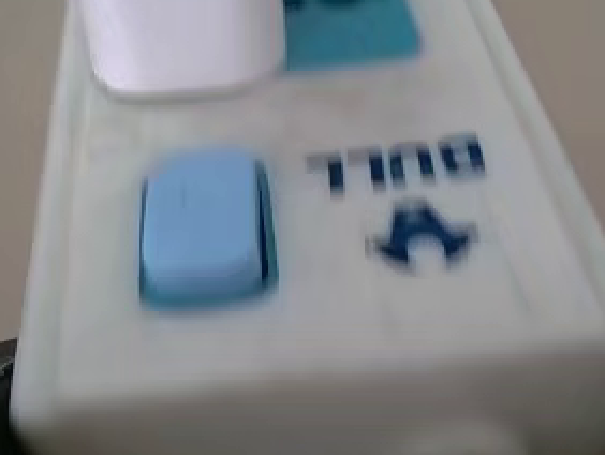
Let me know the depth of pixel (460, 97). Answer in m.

0.092

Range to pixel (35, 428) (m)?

0.069

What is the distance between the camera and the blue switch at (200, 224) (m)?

0.077

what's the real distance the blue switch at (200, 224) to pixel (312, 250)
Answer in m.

0.011

